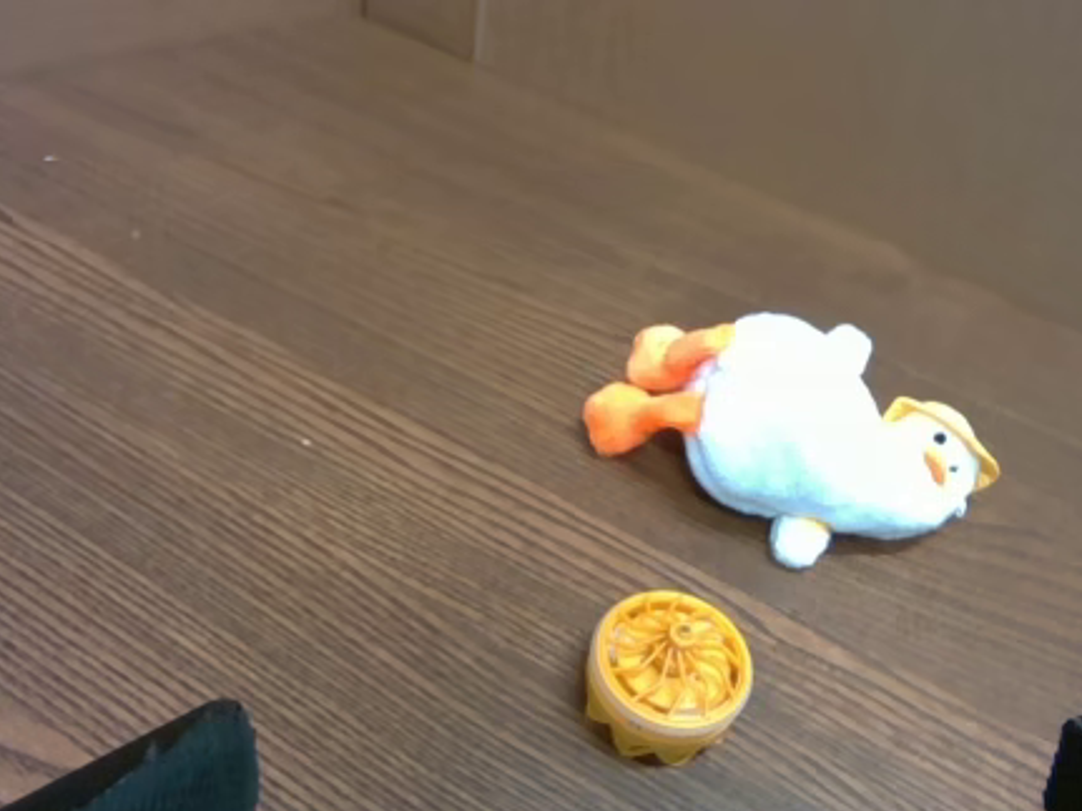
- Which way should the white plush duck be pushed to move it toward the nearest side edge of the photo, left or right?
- Right.
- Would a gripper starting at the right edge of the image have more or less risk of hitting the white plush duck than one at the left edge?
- More.
